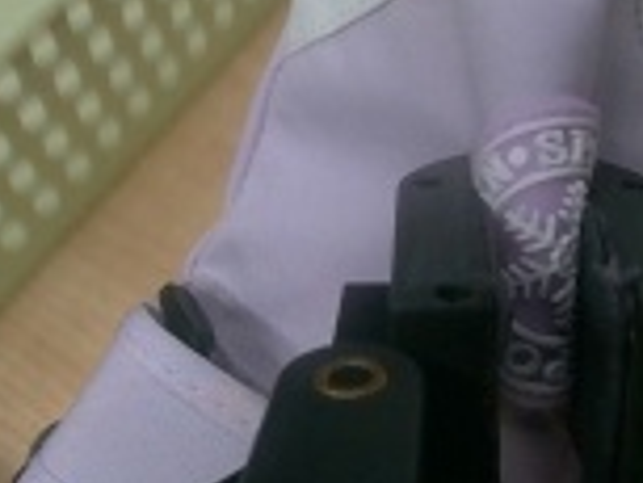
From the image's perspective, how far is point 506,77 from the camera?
0.095 meters

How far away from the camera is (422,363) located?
0.076m

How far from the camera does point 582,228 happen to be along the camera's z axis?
9.1 cm

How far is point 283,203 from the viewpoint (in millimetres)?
120

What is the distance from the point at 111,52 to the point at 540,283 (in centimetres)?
22.9

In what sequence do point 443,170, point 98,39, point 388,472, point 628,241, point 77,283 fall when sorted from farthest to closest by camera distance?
point 77,283
point 98,39
point 443,170
point 628,241
point 388,472

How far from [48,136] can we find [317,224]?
7.80 inches

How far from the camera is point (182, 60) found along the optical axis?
325 millimetres

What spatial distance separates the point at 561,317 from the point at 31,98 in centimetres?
22.3

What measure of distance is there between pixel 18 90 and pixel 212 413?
185mm

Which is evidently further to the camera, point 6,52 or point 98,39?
point 98,39

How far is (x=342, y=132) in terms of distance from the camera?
0.370ft

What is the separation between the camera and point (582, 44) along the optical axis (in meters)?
0.093

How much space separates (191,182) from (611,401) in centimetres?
26.0

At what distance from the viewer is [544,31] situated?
0.303 feet

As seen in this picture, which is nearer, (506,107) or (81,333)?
(506,107)

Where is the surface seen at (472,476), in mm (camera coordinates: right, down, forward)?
(13, 20, 79)

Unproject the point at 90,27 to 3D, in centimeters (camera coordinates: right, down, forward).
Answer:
(-6.8, -6.5, 28.1)

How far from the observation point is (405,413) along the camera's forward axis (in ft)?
0.219

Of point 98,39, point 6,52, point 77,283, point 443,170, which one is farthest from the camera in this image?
point 77,283

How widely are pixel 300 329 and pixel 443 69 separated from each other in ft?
0.133

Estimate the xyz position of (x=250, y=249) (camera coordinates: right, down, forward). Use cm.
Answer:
(-0.9, 0.1, 12.4)

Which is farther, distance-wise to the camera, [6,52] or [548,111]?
[6,52]
